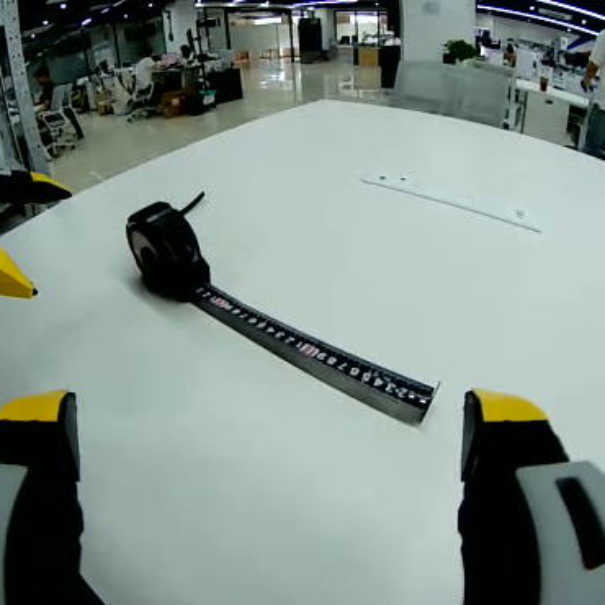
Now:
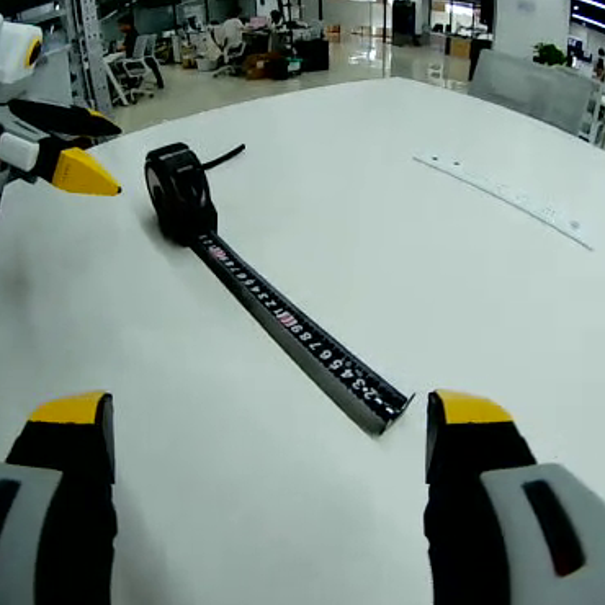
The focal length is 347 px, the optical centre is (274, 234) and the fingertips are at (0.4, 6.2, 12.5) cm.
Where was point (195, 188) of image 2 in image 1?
[189, 245]
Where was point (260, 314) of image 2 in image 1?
[284, 352]
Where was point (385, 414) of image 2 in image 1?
[420, 405]
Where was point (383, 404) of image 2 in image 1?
[416, 397]
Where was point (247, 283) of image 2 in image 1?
[260, 326]
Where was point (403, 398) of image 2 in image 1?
[429, 388]
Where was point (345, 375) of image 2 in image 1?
[377, 383]
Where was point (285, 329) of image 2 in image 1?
[311, 359]
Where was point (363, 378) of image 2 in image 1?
[393, 382]
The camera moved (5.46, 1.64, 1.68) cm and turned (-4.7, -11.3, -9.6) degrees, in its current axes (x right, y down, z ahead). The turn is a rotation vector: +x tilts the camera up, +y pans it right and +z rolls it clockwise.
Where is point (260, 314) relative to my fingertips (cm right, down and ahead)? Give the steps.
In image 1: (284, 352)
Lens distortion: small
With the camera's turn undone = (284, 352) rotated by (4.7, 11.3, 9.6) degrees = (335, 329)
Parallax in x = 335 − 260 = 75 px
Pixels from centre = 335 − 274 = 61 px
Depth = (focal length × move right − pixels from centre × move ahead) / parallax = (347 × 5.46 − 61 × 1.68) / 75 = (1894.62 − 102.48) / 75 = 1792.14 / 75 = 23.9 cm
Right of the camera = (x − centre x) × depth / focal length = (260 − 274) × 23.9 / 347 = -1.0 cm
Down from the camera = (y − centre y) × depth / focal length = (314 − 234) × 23.9 / 347 = 5.5 cm
From the fingertips = (right, down, depth) − fingertips = (-1.0, 5.5, 23.9) − (0.4, 6.2, 12.5) = (-1.4, -0.7, 11.4) cm
Between the fingers? no
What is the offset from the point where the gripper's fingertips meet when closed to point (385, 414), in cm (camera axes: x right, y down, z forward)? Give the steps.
In image 1: (420, 405)
Lens distortion: too large to triangulate
Estimated depth ≈ 16.7 cm
Right of the camera ≈ 6.1 cm
Down from the camera ≈ 10.0 cm
From the fingertips = (right, down, depth) − fingertips = (6.1, 10.0, 16.7) − (0.4, 6.2, 12.5) = (5.7, 3.8, 4.2) cm
Between the fingers? no
